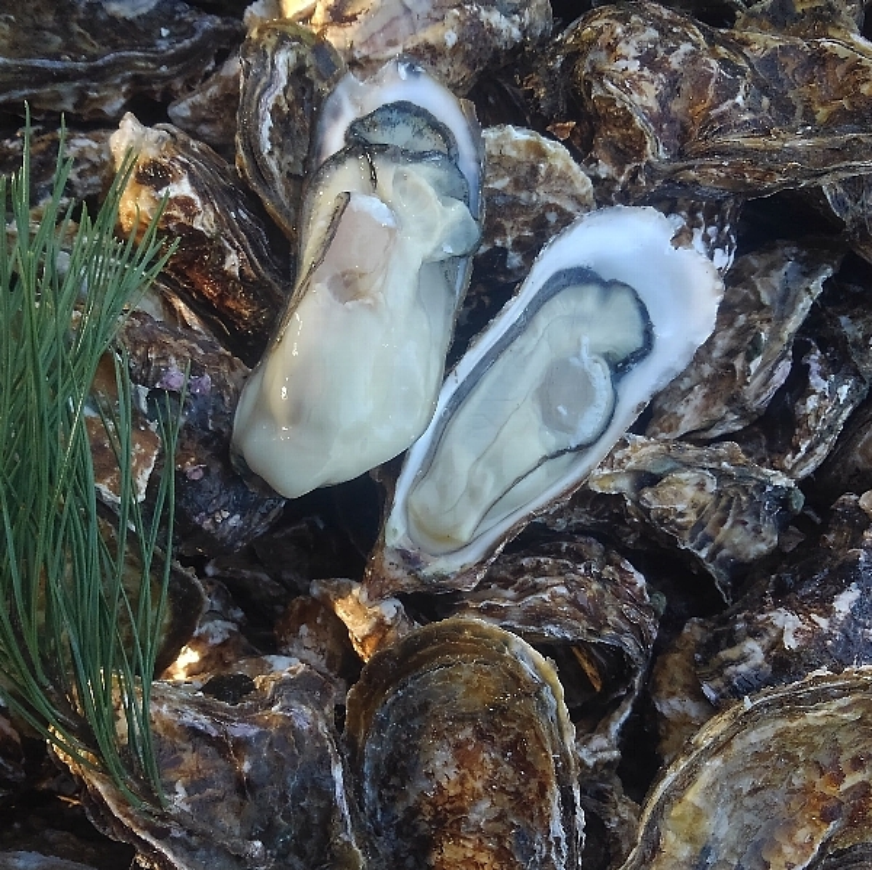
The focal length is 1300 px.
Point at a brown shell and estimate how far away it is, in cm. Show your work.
Position in the image: (205, 231)
Endpoints: (130, 115), (266, 339)
Span in pixels = √((266 - 130)² + (339 - 115)²) = 262 px
Real span ≈ 7.0 cm
Depth = focal length · real span / span in pixels = 1300 · 7.0 / 262 = 34.7 cm
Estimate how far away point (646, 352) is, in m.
0.368
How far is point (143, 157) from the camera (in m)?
0.341
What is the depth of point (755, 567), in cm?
37.0
